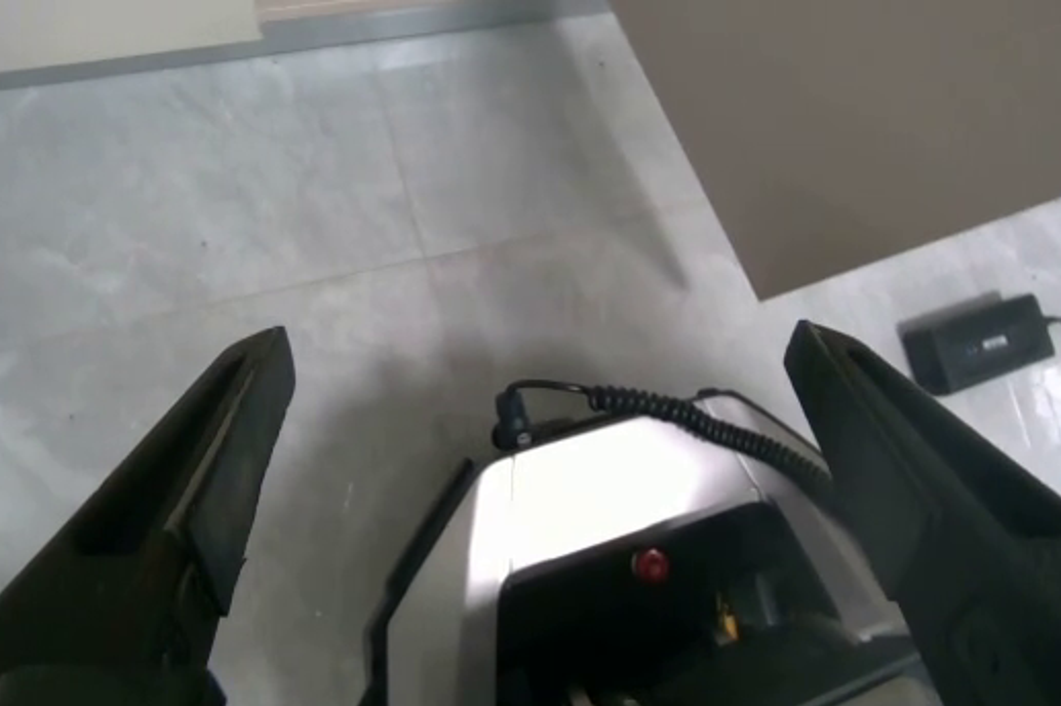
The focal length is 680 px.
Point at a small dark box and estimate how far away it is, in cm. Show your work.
Position in the image: (963, 349)
Edges: (912, 367), (1045, 323)
Size in the image = √((1045 − 912)² + (367 − 323)²) = 140 px
True size ≈ 19.2 cm
Depth = focal length × true size / size in the image = 680 × 19.2 / 140 = 93.3 cm
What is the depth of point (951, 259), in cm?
97.4
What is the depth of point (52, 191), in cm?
69.9
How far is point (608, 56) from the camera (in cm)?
87.2
